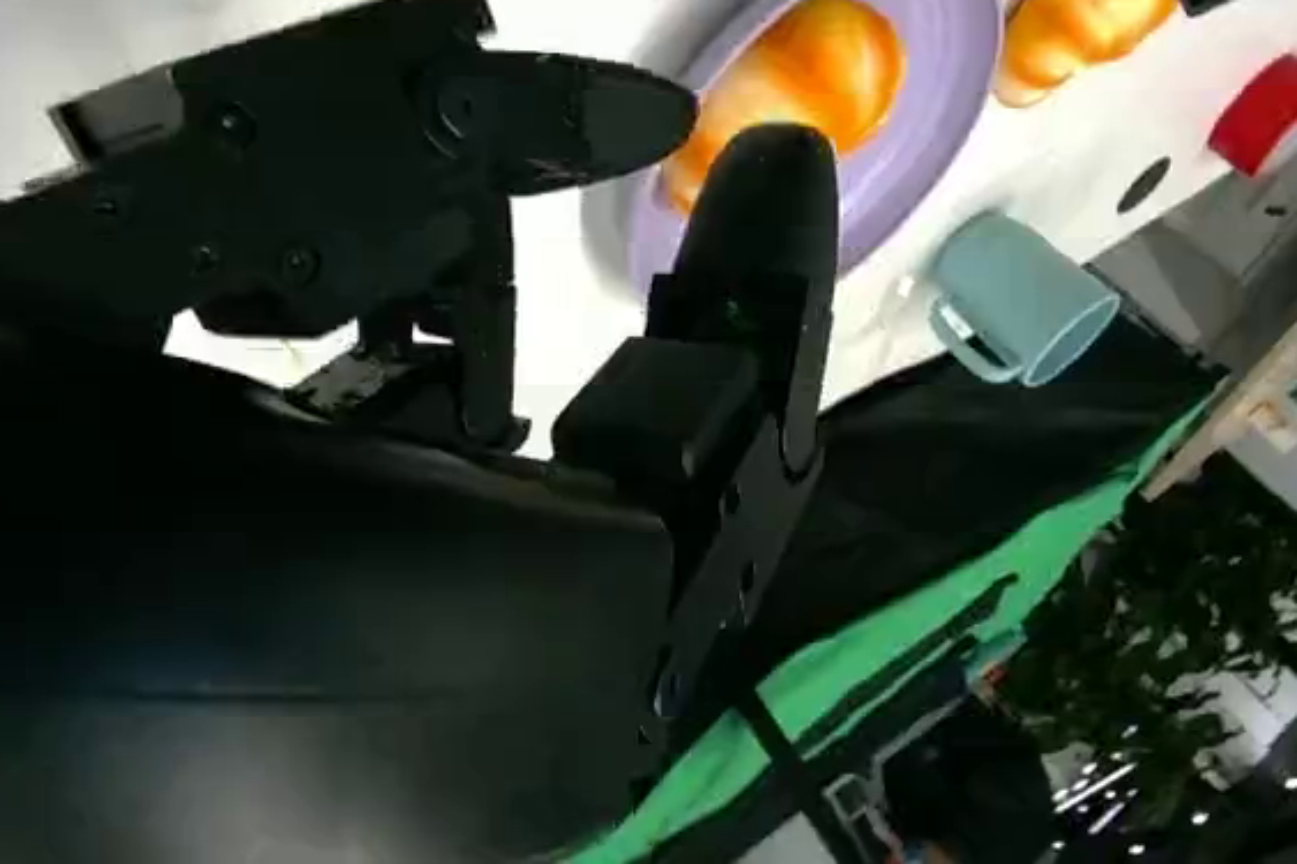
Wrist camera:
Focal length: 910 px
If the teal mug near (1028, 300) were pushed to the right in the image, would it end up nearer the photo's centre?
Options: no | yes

no

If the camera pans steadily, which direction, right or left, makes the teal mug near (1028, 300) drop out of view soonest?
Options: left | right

left

